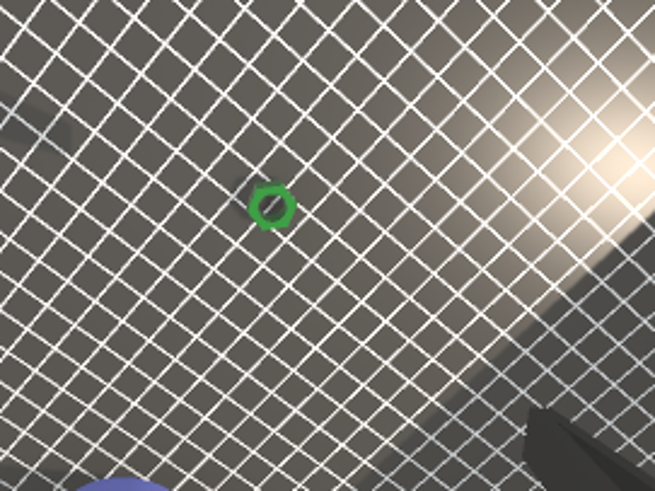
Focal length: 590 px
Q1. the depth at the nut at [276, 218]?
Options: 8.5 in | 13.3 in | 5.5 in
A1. 8.5 in

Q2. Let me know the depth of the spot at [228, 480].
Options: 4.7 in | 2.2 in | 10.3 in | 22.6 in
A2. 10.3 in

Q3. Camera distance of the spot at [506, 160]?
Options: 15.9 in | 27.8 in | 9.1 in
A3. 9.1 in

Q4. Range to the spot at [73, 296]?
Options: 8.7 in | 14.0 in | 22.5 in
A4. 8.7 in

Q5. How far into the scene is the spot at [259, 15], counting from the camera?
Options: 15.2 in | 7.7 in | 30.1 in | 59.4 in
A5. 7.7 in

